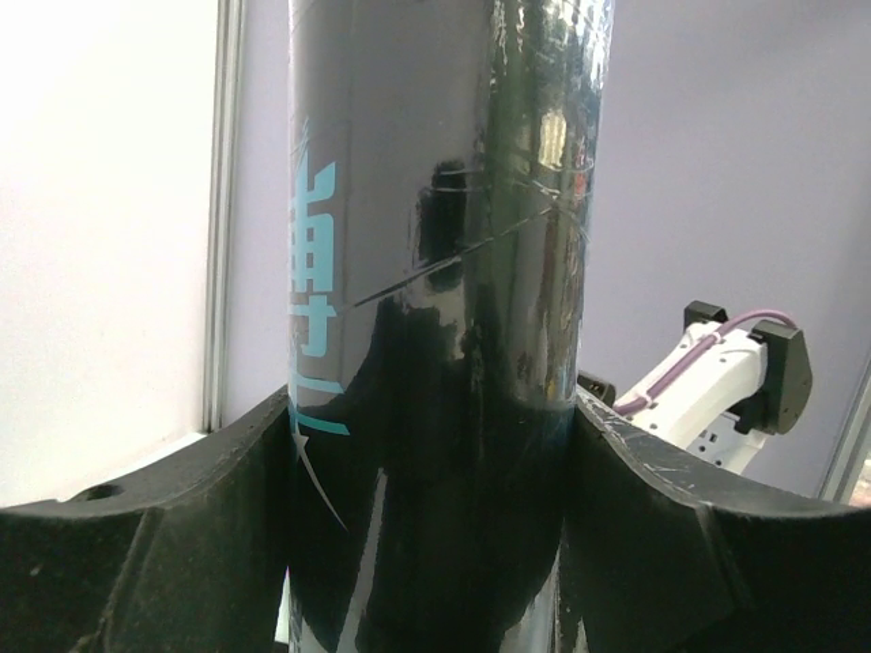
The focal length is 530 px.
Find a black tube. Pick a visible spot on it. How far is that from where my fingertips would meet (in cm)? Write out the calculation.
Where the fingertips would meet: at (433, 393), depth ≈ 14.9 cm
Black tube: at (445, 114), depth ≈ 9.1 cm
Forward = object depth - fingertip depth = 9.1 - 14.9 = -5.8 cm
Right of the fingertips ≈ 0.3 cm
Down from the fingertips ≈ -5.5 cm
Distance = sqrt(forward^2 + right^2 + down^2) = sqrt((-5.8)^2 + 0.3^2 + (-5.5)^2) = 8.0 cm
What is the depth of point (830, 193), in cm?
66.6
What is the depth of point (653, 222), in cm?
73.3
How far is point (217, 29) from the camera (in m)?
0.846
